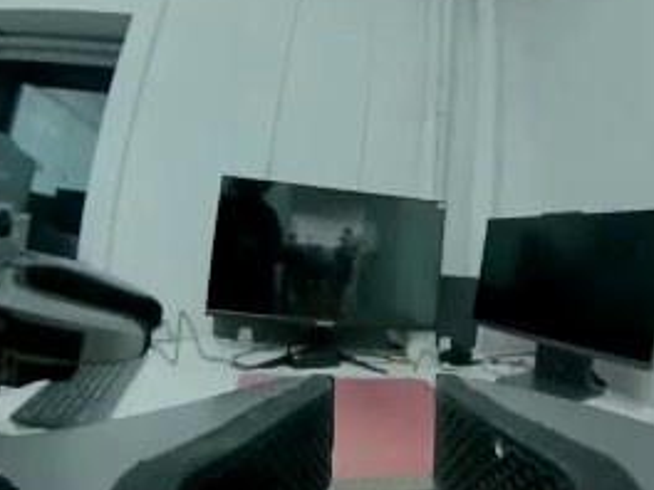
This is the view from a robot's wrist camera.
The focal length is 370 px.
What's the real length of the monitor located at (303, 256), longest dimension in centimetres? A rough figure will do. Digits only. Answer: 62
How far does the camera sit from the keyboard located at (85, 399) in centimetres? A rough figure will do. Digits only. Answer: 51
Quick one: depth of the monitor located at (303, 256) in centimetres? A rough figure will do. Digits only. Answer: 97
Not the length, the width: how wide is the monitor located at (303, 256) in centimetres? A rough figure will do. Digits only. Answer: 37
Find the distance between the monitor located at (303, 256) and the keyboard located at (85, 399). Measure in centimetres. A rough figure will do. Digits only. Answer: 59
